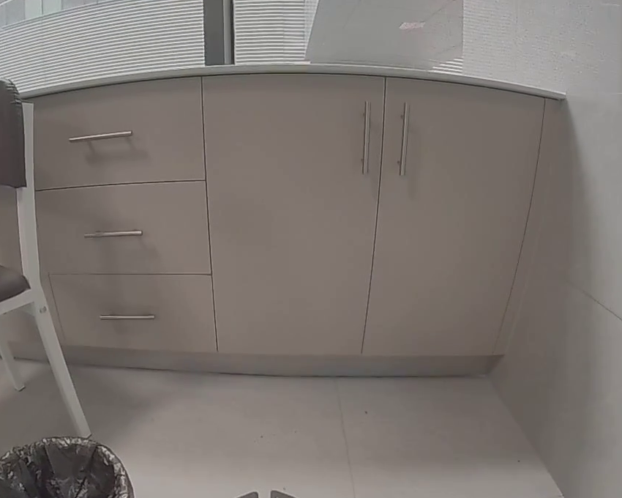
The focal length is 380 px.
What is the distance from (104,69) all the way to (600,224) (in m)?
1.510

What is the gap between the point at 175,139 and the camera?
2.532 ft

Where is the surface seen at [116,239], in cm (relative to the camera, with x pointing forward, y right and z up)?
(83.3, -46.1, 3.0)

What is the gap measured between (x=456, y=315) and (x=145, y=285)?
2.593ft

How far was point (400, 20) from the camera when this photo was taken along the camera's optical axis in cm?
116.4

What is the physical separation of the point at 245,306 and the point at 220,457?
36.1 cm

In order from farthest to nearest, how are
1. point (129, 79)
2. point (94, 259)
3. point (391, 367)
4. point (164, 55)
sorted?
point (164, 55) > point (391, 367) > point (94, 259) > point (129, 79)

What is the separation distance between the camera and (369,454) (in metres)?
0.783

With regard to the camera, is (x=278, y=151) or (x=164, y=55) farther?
(x=164, y=55)

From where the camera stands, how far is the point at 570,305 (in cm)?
75.7

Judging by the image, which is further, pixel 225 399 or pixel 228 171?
pixel 225 399

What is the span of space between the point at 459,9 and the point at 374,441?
4.425 feet

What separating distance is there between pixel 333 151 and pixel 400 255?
28.3 cm

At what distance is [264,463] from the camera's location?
0.734 m

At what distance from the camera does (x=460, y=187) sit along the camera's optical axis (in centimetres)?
84.3

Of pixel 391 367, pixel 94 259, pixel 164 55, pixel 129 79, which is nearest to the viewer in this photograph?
pixel 129 79

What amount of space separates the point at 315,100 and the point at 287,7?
58.3 cm

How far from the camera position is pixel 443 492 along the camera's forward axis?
68.7 cm

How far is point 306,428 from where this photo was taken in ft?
2.788

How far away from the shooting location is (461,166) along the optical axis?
2.715 feet

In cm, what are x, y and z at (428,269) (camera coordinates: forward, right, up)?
(90.2, 28.2, -4.6)

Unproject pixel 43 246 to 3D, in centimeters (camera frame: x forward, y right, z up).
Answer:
(82.0, -67.5, 2.3)

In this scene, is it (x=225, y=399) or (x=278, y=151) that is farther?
(x=225, y=399)
